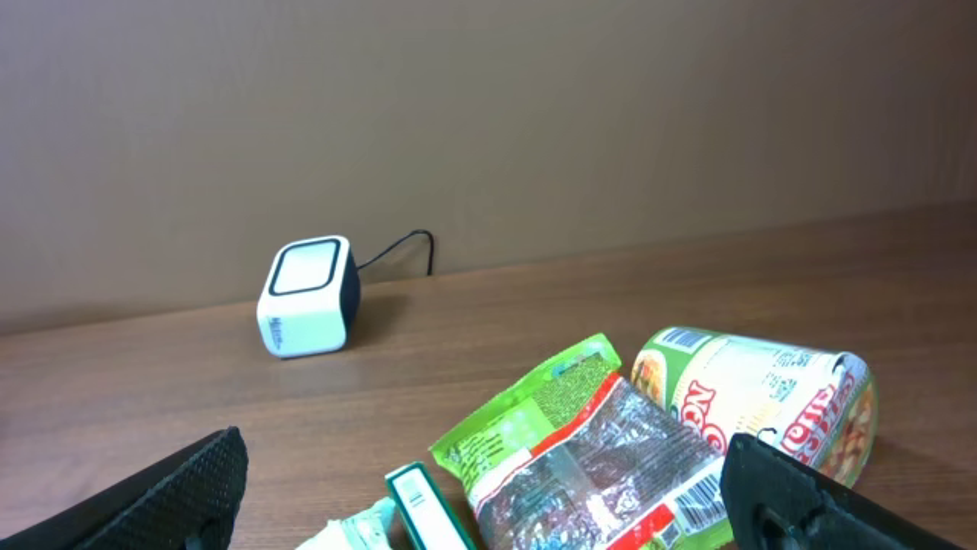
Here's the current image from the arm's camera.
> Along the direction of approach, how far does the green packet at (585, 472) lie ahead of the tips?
12.4 cm.
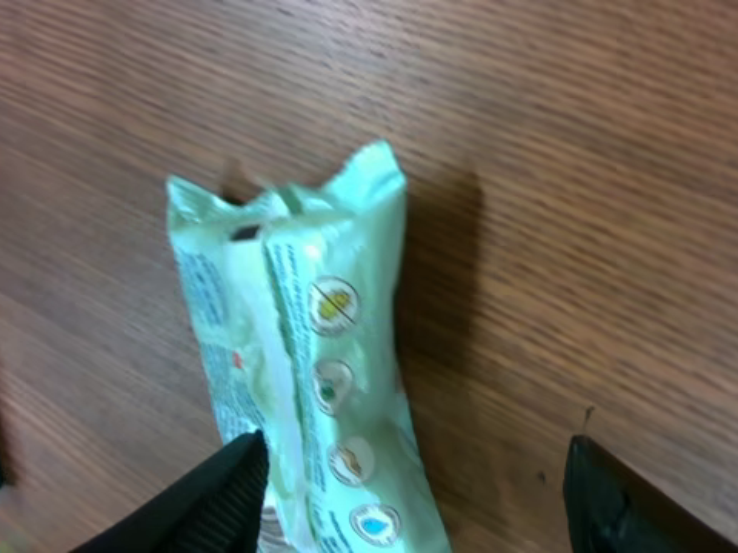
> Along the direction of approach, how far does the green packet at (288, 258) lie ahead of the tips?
2.8 cm.
